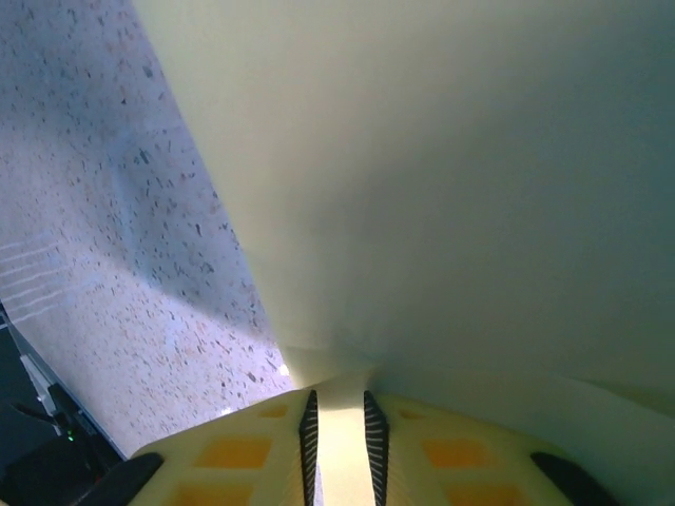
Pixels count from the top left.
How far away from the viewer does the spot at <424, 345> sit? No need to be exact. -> approx. 78mm
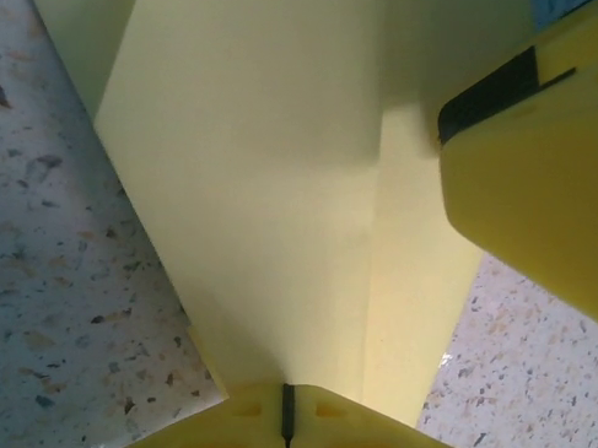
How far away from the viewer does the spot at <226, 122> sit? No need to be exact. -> approx. 84mm
